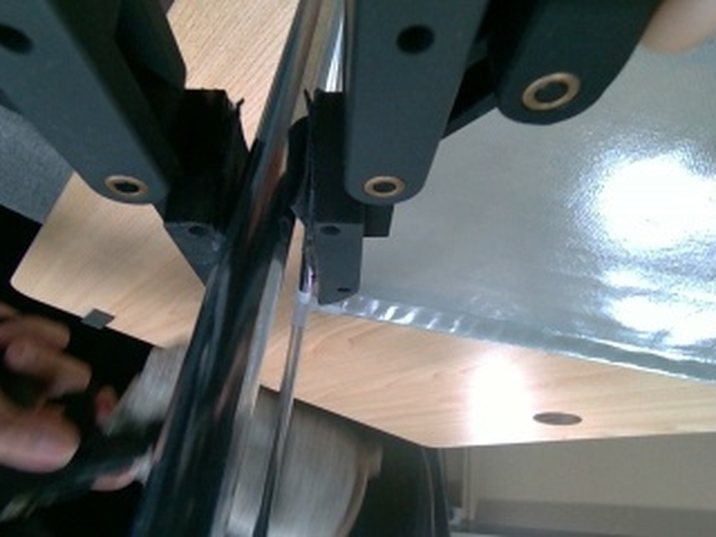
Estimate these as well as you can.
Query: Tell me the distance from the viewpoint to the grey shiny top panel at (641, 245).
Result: 0.266 m
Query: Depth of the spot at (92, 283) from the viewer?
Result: 0.397 m
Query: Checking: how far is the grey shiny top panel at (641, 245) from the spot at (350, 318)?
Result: 0.209 m
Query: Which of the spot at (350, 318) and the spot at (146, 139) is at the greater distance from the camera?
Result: the spot at (350, 318)
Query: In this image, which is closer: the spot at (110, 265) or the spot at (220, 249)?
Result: the spot at (220, 249)
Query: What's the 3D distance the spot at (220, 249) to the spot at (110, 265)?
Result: 0.335 m
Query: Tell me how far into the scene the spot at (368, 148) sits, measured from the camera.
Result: 0.066 m
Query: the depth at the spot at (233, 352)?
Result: 0.069 m
